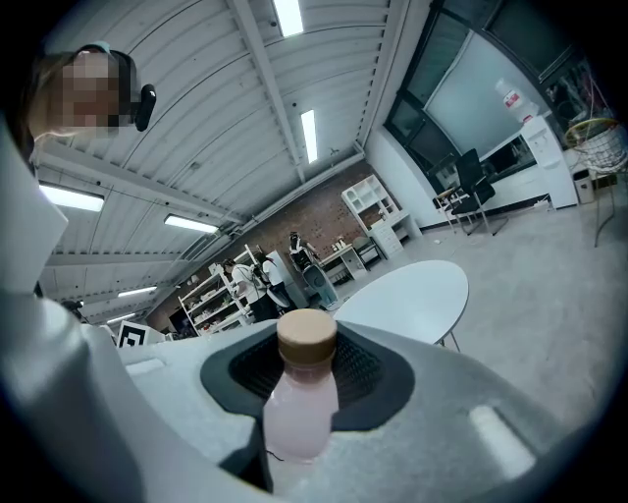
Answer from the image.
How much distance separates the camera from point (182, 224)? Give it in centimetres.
Roughly 198.3 cm from the viewpoint.
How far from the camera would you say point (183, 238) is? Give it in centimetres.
Its depth is about 283.7 cm.
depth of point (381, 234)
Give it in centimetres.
Around 301.8 cm.
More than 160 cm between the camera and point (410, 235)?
yes
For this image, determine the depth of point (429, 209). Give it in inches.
The camera is 104.6 in from point (429, 209).
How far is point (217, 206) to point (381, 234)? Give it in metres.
~3.525 m
